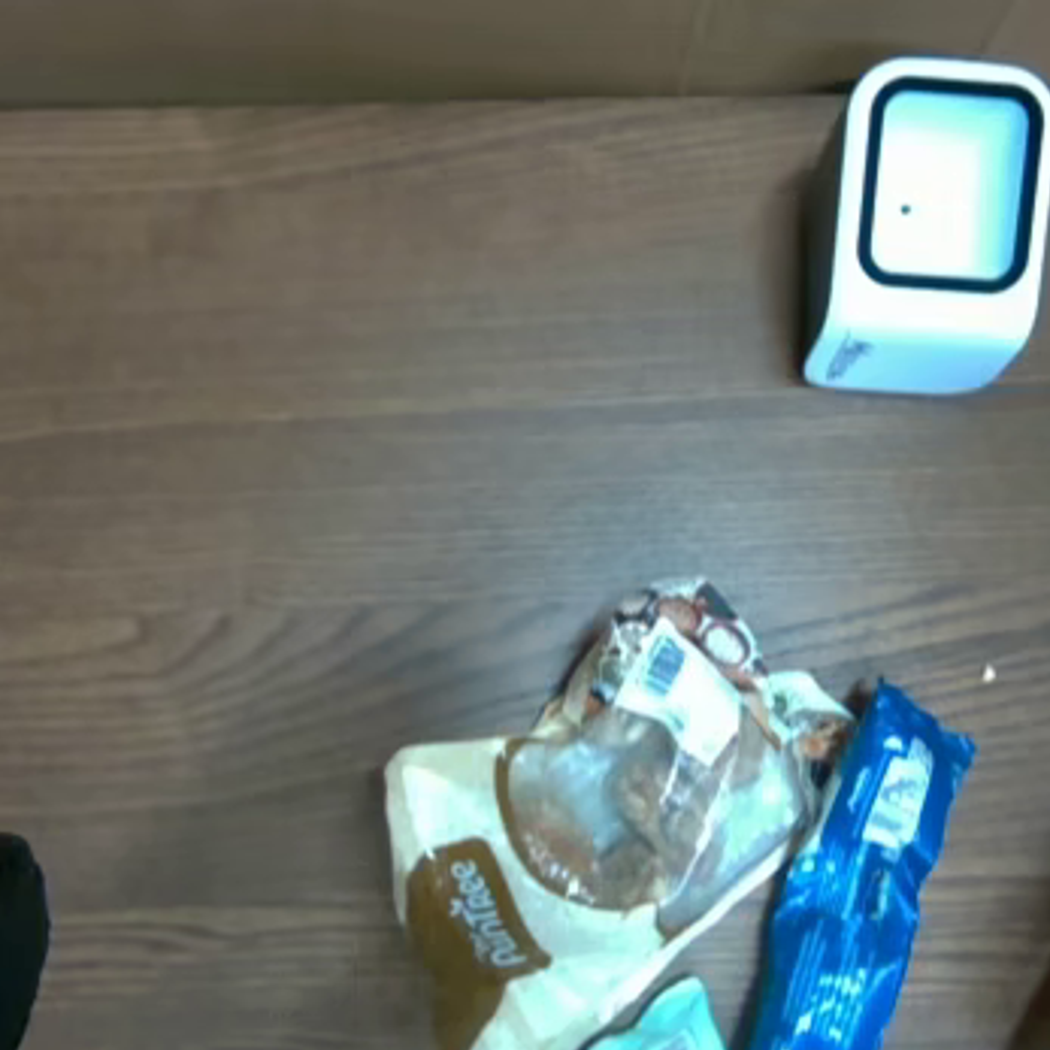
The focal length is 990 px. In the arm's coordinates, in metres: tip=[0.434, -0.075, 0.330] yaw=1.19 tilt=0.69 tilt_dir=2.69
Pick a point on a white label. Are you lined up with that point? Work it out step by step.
White label: pixel (676, 691)
Where the gripper would land if lowered straight down: (499, 808)
Offset right in the picture: about 0.070 m
Offset up in the picture: about 0.045 m
Picture right, in the arm's axes = (cos(yaw), sin(yaw)) = (cos(1.19), sin(1.19)) = (0.372, 0.928)
Picture up, in the arm's axes = (-sin(yaw), cos(yaw)) = (-0.928, 0.372)
Move = offset right * picture right + offset up * picture up = 0.070 * (0.372, 0.928) + 0.045 * (-0.928, 0.372) = (-0.016, 0.082) m
New position = tip + move = (0.434, -0.075) + (-0.016, 0.082) = (0.418, 0.007) m
Length of the move = sqrt((-0.016)^2 + 0.082^2) = 0.084 m
Lined up (within 0.02 m)? 0.084 >= 0.02, so no
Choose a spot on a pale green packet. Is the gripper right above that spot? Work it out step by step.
Pale green packet: pixel (670, 1045)
Where the gripper would land if lowered straight down: (499, 808)
Offset right in the picture: about 0.069 m
Offset up in the picture: about -0.092 m
Picture right, in the arm's axes = (cos(yaw), sin(yaw)) = (cos(1.19), sin(1.19)) = (0.372, 0.928)
Picture up, in the arm's axes = (-sin(yaw), cos(yaw)) = (-0.928, 0.372)
Move = offset right * picture right + offset up * picture up = 0.069 * (0.372, 0.928) + (-0.092) * (-0.928, 0.372) = (0.111, 0.030) m
New position = tip + move = (0.434, -0.075) + (0.111, 0.030) = (0.545, -0.045) m
Length of the move = sqrt(0.111^2 + 0.030^2) = 0.115 m
Lined up (within 0.02 m)? 0.115 >= 0.02, so no
